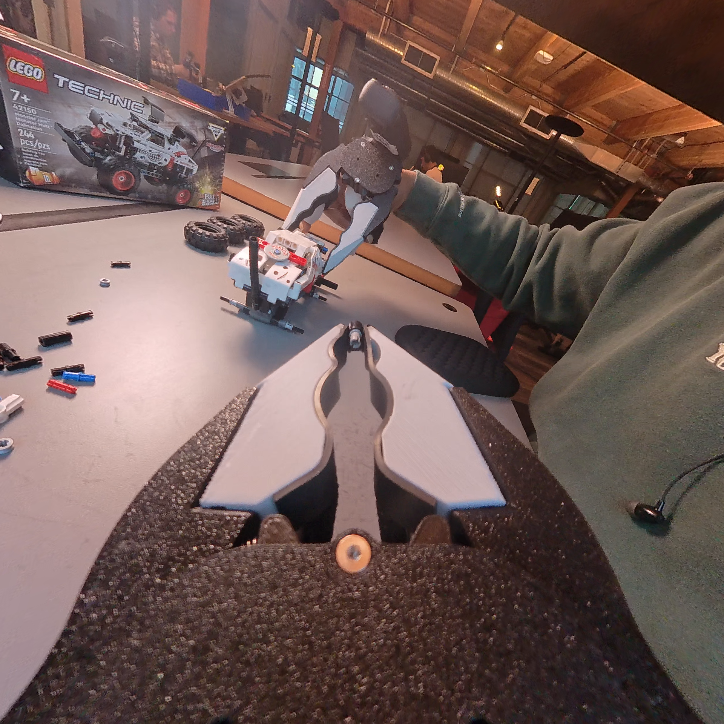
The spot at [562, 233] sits forty-two centimetres from the camera.
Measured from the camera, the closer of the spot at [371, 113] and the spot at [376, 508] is the spot at [376, 508].
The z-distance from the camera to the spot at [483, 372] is forty-one centimetres.
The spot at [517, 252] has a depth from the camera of forty-four centimetres.
